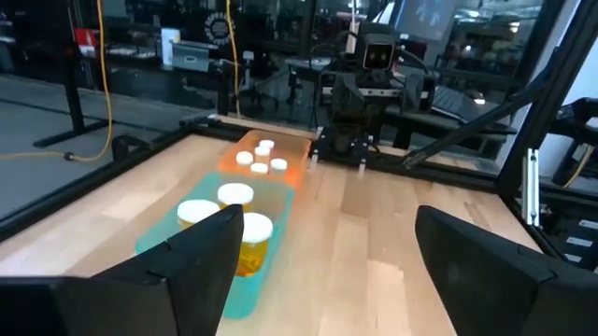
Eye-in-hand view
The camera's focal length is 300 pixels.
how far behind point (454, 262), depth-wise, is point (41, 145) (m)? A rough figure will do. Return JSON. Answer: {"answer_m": 2.3}
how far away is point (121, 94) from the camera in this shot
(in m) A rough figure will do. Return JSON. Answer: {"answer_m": 3.6}
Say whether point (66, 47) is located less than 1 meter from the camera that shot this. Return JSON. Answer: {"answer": false}
